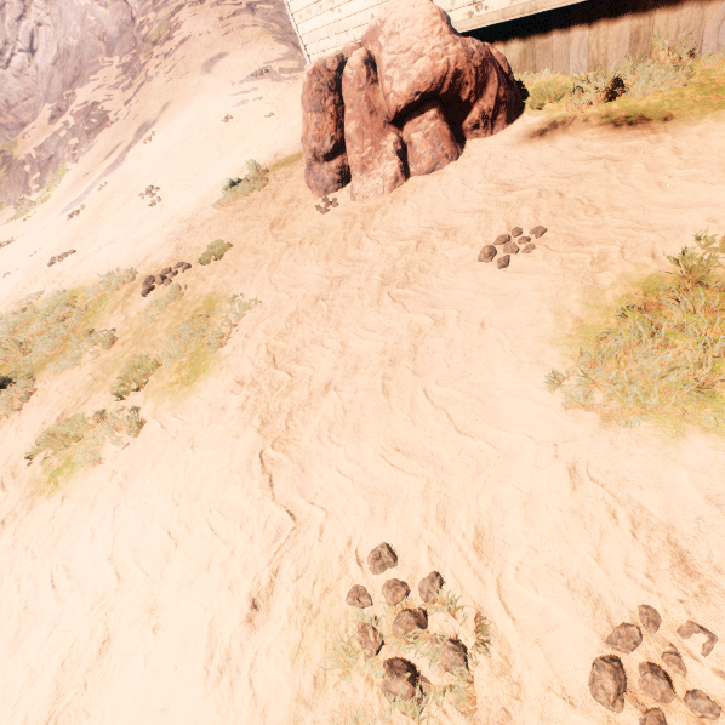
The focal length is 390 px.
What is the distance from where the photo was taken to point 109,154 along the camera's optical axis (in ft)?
56.3

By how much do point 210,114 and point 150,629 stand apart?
16.4 m

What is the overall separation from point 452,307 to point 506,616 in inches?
92.4

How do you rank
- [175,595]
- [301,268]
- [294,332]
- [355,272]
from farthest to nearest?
1. [301,268]
2. [355,272]
3. [294,332]
4. [175,595]

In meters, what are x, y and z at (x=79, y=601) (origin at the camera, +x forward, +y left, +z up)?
(2.85, 2.05, -1.74)

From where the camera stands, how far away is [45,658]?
8.64 ft

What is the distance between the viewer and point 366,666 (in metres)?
1.91

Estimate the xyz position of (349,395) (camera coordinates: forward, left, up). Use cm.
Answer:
(319, 10, -28)

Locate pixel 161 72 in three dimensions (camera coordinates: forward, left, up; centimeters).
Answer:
(1844, 932, 1352)

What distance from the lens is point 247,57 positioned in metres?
15.8

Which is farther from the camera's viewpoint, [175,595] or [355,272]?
[355,272]

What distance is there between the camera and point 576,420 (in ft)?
7.70

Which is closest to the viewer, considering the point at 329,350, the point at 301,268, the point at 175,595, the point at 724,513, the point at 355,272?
the point at 724,513

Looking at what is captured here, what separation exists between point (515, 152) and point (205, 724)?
617 cm

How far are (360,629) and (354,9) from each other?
10714 millimetres

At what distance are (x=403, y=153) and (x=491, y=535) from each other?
5369 mm

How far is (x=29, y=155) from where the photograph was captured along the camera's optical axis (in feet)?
72.2

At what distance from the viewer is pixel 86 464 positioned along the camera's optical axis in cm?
386

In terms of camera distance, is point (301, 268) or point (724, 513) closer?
point (724, 513)

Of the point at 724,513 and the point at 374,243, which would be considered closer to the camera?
the point at 724,513

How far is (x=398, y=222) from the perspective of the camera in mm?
4914

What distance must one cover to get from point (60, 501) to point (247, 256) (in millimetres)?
3845

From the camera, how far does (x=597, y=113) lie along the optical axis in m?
4.89
